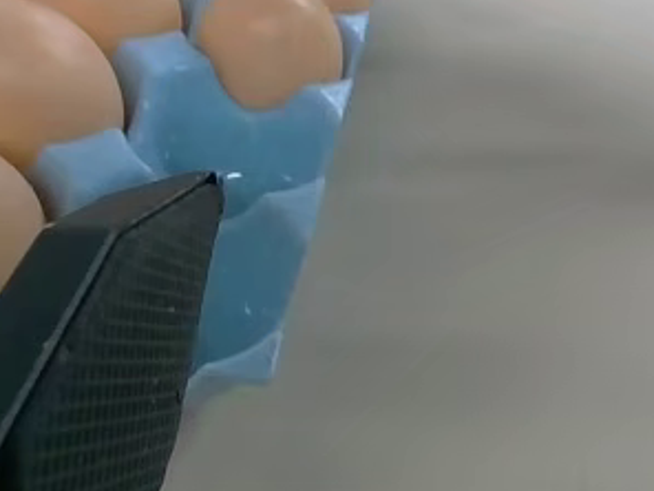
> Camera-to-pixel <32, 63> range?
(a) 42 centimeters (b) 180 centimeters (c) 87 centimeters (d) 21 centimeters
(d) 21 centimeters
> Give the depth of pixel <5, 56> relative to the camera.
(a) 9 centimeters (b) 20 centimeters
(b) 20 centimeters
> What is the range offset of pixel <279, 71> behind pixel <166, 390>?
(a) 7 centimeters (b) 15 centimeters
(b) 15 centimeters
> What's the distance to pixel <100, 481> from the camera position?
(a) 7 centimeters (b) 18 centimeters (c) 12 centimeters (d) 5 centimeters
(a) 7 centimeters
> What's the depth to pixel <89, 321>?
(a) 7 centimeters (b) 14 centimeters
(a) 7 centimeters
